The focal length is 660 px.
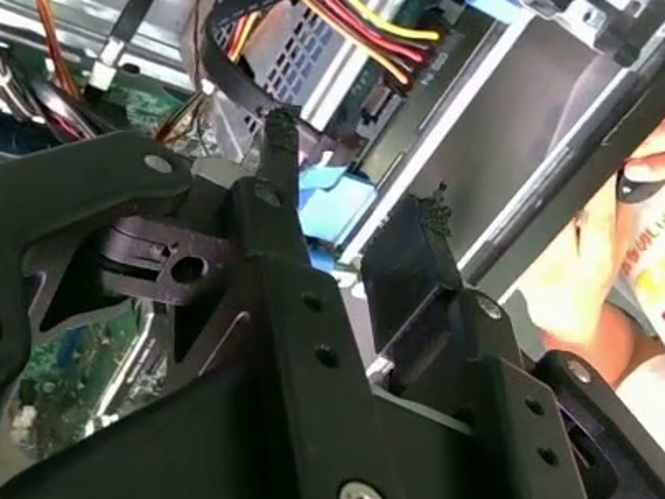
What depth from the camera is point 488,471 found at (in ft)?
0.278

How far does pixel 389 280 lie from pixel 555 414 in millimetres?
52

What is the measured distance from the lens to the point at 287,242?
10.6 cm

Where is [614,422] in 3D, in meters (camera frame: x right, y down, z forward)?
(0.046, 0.028, 0.109)

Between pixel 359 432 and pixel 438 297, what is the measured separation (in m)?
0.057

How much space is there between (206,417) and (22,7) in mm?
274

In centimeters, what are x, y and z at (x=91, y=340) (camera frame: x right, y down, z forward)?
(-14.2, 5.3, 37.8)

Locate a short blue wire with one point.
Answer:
[330,198]

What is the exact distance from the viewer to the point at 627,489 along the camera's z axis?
102 mm

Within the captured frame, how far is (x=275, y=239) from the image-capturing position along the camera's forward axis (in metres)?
0.105

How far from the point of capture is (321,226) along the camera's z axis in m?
0.226

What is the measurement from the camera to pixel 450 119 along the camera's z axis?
21.8 cm

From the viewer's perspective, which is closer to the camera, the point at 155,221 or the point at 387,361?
the point at 155,221

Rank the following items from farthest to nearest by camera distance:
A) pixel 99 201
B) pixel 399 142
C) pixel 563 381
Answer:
pixel 399 142, pixel 563 381, pixel 99 201

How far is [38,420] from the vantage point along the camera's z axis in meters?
0.422

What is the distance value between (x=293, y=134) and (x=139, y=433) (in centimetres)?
8.8

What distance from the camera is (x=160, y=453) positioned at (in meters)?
0.067

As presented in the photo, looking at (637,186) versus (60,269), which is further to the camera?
(637,186)
